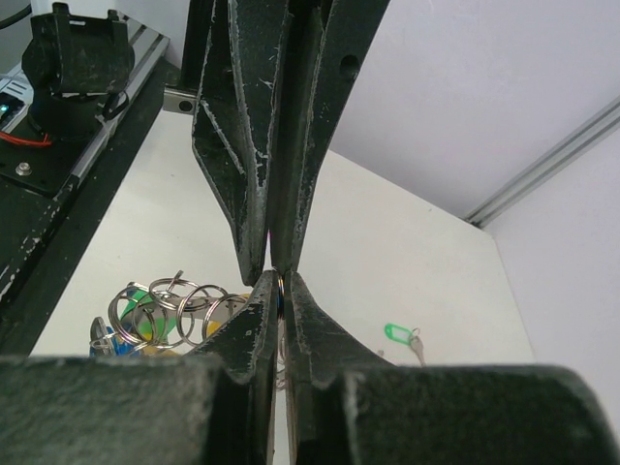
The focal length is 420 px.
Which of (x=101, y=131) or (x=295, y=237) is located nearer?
(x=295, y=237)

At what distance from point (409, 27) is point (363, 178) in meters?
0.256

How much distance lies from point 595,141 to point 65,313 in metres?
0.874

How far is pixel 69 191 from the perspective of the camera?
427 mm

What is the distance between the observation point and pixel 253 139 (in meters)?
0.140

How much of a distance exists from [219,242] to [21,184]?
0.214 metres

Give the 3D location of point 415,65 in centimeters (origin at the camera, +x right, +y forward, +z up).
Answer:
(17.7, 71.5, 28.3)

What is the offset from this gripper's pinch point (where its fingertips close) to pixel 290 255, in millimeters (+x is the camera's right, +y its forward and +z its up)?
(3, 2, 9)

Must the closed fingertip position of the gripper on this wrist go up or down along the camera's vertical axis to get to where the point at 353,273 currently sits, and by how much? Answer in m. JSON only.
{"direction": "down", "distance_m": 0.041}

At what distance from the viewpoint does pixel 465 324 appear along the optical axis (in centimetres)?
67.1

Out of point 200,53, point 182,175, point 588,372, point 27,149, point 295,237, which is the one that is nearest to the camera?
point 295,237

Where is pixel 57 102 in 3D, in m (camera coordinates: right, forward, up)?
(-0.259, 0.410, 0.134)

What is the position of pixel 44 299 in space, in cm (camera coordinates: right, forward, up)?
(-24.0, 36.0, -6.1)

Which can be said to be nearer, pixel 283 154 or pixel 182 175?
pixel 283 154

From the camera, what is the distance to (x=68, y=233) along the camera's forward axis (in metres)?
0.409

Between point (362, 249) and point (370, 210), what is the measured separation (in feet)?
0.334

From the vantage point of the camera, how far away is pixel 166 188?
1.656 ft

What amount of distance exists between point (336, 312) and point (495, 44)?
0.508 meters

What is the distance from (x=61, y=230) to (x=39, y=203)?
34 millimetres

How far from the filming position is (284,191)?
15.5cm

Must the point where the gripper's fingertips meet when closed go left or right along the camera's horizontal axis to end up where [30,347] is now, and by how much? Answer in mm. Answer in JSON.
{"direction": "left", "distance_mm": 223}

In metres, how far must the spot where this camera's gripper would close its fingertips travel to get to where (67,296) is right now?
0.306

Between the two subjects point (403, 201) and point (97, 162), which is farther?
point (403, 201)

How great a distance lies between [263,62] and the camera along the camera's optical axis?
0.447 feet

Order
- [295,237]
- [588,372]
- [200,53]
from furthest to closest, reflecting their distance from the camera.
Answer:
[588,372], [200,53], [295,237]

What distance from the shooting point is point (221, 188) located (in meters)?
0.173

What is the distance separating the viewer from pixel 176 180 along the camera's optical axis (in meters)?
0.521
